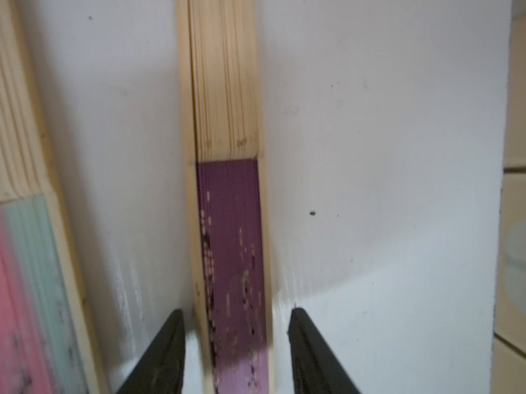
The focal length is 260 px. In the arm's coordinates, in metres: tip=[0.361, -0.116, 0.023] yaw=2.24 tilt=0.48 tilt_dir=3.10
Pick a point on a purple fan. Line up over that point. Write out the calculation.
Purple fan: pixel (229, 253)
Going straight down, the gripper lands at: (234, 327)
Offset right in the picture ~ -0.002 m
Offset up in the picture ~ 0.027 m
Picture right, in the arm's axes = (cos(yaw), sin(yaw)) = (cos(2.24), sin(2.24)) = (-0.620, 0.784)
Picture up, in the arm's axes = (-sin(yaw), cos(yaw)) = (-0.784, -0.620)
Move = offset right * picture right + offset up * picture up = -0.002 * (-0.620, 0.784) + 0.027 * (-0.784, -0.620) = (-0.020, -0.018) m
Goal = tip + move = (0.361, -0.116) + (-0.020, -0.018) = (0.341, -0.134) m
Distance to move = sqrt((-0.020)**2 + (-0.018)**2) = 0.027 m
Lined up to begin with (within 0.02 m)? 0.027 >= 0.02, so no
